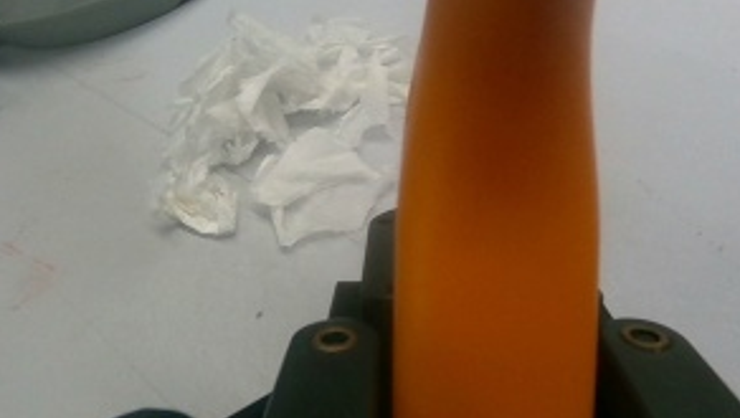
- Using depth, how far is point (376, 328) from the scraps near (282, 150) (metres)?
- About 0.192 metres.
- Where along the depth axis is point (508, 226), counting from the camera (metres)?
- About 0.069 metres.
